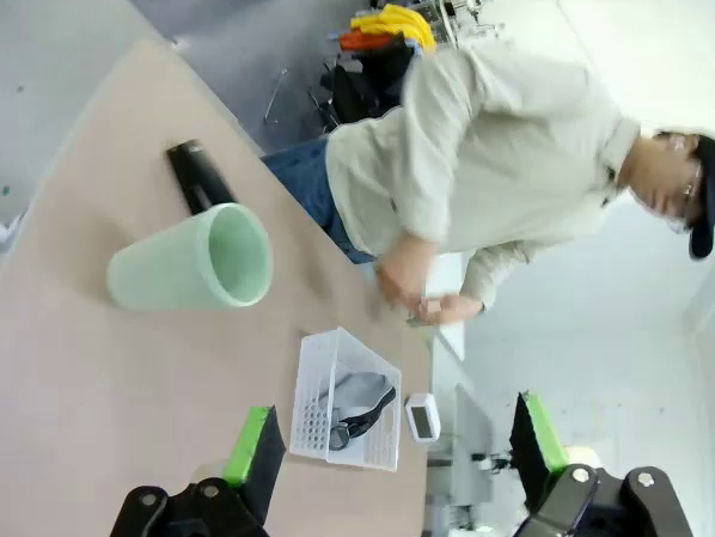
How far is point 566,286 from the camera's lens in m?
3.347

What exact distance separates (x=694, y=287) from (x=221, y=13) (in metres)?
4.049

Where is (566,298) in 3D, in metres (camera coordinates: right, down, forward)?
(1.811, 0.243, 3.450)

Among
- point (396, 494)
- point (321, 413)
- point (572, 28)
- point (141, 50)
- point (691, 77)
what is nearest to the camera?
point (141, 50)

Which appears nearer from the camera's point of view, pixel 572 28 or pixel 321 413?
pixel 321 413

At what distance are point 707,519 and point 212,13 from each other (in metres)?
4.990

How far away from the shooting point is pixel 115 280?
38.5cm

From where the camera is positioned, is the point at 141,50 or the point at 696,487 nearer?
the point at 141,50

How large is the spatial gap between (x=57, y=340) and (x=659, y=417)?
4059 mm

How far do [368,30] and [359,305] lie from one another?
2216 mm

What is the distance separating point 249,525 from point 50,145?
1525 millimetres

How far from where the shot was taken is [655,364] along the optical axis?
10.405 feet

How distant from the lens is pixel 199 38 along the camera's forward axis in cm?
188.9

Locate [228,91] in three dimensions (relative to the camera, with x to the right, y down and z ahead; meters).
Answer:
(-0.676, -0.933, 2.081)

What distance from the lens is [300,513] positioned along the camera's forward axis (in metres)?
0.613

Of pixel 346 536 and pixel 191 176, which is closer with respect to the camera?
pixel 191 176

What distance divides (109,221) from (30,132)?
110.7 centimetres

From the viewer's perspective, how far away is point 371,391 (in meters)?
0.814

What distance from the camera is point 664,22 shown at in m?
3.470

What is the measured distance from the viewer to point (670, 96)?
3.184 meters

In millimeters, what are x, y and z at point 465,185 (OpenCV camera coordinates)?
(206, -160, 800)

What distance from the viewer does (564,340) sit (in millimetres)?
3755

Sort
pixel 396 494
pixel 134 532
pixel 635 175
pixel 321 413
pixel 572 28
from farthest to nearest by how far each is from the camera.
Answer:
1. pixel 572 28
2. pixel 396 494
3. pixel 635 175
4. pixel 321 413
5. pixel 134 532
